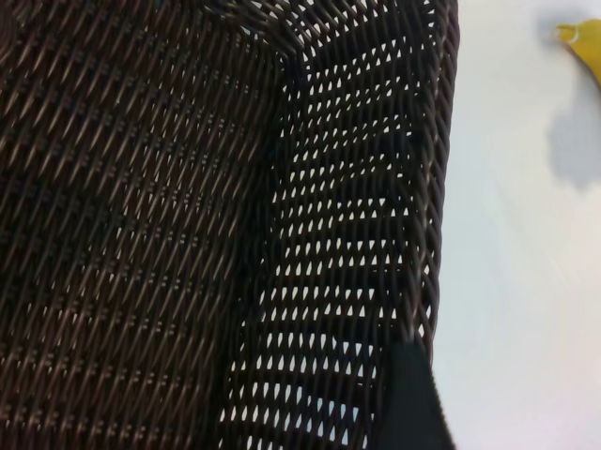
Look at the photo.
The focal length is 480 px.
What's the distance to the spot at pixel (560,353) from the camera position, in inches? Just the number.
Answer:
14.0
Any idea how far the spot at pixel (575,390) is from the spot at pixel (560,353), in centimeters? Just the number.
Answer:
3.0
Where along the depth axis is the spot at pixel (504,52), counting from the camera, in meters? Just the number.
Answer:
0.365
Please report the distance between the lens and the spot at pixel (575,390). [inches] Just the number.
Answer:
14.1
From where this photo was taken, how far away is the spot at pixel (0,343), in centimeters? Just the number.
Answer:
18.8
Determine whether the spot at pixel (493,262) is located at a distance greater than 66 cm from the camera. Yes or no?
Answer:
No.
